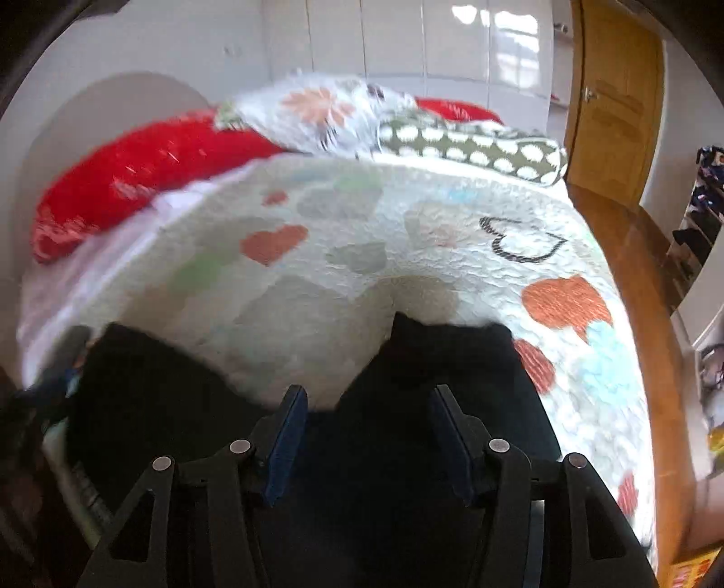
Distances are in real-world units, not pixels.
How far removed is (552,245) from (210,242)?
0.475 m

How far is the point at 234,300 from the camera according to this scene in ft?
0.885

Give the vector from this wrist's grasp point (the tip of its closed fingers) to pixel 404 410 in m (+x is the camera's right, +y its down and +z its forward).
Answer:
(0.025, 0.020, 0.040)

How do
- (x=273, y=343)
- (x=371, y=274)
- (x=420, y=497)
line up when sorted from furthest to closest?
(x=371, y=274) > (x=273, y=343) > (x=420, y=497)

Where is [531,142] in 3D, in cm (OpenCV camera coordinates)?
(32.8, -35.0, 39.0)

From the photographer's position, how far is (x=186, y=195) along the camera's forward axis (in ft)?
1.685

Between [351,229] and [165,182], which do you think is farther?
[165,182]

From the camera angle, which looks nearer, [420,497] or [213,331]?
[420,497]

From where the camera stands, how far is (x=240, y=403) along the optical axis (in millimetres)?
175

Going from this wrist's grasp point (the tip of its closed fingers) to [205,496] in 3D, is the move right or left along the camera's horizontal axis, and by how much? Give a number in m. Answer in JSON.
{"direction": "left", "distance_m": 0.047}

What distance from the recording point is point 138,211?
0.550m

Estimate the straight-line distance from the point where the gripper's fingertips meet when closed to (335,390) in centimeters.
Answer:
7.3

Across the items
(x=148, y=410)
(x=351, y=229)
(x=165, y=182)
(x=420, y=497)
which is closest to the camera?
(x=420, y=497)

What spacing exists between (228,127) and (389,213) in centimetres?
55.3

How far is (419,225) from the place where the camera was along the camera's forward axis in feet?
1.090

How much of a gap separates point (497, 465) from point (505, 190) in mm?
480

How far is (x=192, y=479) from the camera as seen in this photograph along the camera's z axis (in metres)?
0.061

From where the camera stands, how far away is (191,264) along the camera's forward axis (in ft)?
1.075

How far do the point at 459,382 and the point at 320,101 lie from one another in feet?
2.323

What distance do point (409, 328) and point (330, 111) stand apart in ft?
2.042

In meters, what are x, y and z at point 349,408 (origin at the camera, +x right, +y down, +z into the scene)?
(-0.009, 0.057, 0.176)

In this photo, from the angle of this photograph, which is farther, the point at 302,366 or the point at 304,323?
the point at 304,323

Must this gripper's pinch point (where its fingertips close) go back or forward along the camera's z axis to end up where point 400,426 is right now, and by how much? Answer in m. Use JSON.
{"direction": "forward", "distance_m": 0.033}

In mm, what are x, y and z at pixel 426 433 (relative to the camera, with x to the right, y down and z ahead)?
(38, 68, 157)

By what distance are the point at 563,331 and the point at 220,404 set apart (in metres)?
0.284

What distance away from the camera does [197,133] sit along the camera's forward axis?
1.672 feet

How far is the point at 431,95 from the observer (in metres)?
1.396
